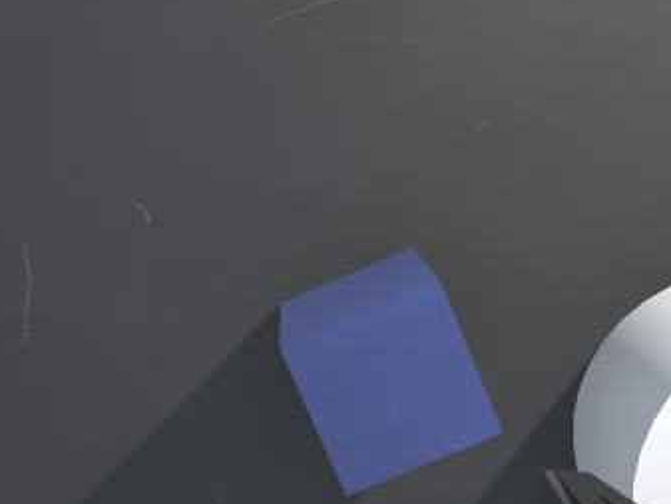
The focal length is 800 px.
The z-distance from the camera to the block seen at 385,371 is 22.4 cm.
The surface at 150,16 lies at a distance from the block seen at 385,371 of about 13.1 cm.
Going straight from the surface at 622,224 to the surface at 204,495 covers 16.8 cm.
